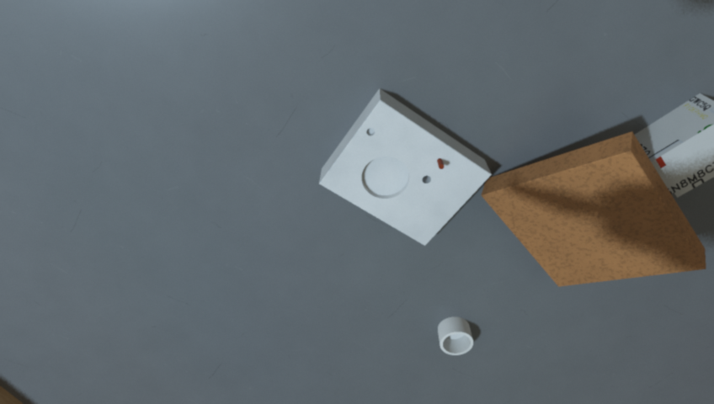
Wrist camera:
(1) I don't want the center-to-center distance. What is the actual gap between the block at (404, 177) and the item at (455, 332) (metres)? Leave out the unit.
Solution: 0.111
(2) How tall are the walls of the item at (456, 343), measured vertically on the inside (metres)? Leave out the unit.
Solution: 0.018
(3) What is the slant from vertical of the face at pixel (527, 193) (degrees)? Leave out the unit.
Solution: 61
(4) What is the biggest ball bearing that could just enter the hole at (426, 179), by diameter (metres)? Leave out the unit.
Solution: 0.007
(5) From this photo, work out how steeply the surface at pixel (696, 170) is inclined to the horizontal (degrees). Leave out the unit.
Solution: 0
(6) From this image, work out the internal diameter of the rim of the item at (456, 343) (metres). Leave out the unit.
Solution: 0.027
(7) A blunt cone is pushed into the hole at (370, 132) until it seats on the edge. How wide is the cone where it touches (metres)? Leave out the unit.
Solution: 0.006
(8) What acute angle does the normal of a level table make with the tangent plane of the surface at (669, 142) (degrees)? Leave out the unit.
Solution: 0
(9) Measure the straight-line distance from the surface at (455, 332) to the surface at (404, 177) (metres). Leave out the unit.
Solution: 0.178
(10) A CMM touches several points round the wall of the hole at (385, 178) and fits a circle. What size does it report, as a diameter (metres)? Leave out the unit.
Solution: 0.037
